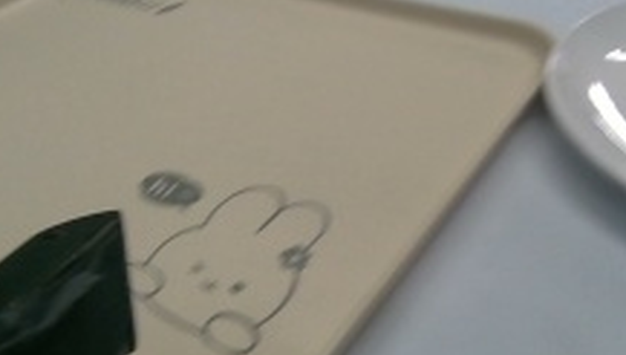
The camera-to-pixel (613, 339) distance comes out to nineteen centimetres.
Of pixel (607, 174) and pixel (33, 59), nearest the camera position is pixel (607, 174).
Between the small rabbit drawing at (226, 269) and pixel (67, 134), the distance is fourteen centimetres.
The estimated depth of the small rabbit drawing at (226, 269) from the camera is twenty-four centimetres.
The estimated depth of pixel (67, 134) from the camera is thirty-two centimetres.
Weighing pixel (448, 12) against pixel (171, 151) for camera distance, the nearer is pixel (171, 151).
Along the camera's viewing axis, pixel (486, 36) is thirty-four centimetres out.
